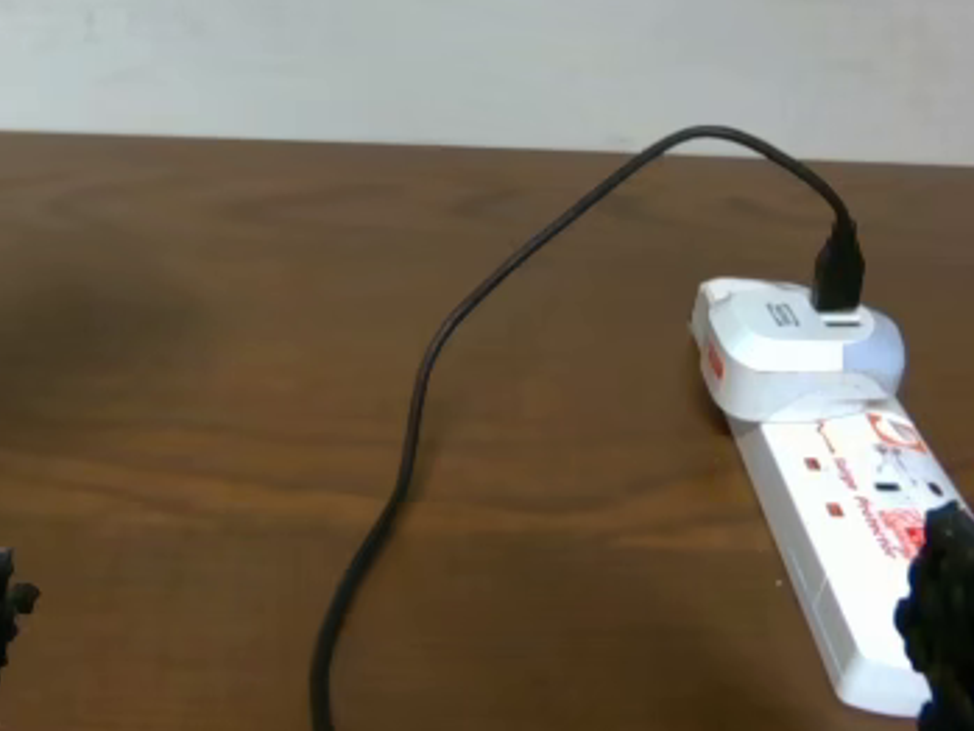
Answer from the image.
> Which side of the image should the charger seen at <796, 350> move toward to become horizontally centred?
left
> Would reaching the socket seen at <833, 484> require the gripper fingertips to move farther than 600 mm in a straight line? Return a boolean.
false
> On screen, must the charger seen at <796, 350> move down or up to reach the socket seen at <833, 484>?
down
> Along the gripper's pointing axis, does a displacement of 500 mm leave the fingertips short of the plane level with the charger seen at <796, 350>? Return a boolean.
false
